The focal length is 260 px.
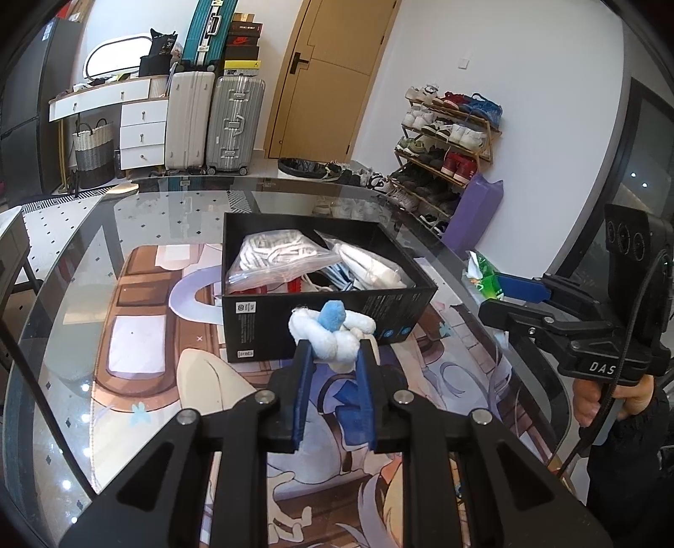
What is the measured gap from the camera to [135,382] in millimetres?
145

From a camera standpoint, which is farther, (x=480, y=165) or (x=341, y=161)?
(x=341, y=161)

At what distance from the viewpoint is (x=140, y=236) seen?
0.917ft

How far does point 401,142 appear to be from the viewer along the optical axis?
164.3cm

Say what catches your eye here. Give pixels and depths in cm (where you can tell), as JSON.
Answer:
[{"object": "open black box", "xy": [270, 324], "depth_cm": 17.4}, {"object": "printed cartoon mat", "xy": [139, 337], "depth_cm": 17.5}, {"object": "glass table", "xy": [105, 236]}]

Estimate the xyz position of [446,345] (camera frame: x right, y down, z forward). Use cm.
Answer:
(12.8, 7.5, 27.4)

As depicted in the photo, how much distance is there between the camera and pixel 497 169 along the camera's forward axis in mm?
1290

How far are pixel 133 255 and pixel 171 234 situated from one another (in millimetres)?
67

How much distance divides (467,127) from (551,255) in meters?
0.909

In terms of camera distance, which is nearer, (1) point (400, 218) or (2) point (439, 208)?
(1) point (400, 218)

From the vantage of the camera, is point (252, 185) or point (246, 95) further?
point (246, 95)

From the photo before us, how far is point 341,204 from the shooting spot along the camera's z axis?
0.584 meters

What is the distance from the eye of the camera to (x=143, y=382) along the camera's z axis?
14.8 cm

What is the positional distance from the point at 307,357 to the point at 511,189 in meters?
1.672

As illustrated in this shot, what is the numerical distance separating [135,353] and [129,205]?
0.325 metres

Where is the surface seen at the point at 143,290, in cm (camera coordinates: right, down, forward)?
(-19.8, 1.1, 21.4)

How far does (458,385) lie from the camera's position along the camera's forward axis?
0.231m

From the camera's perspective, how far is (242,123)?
1.443 metres
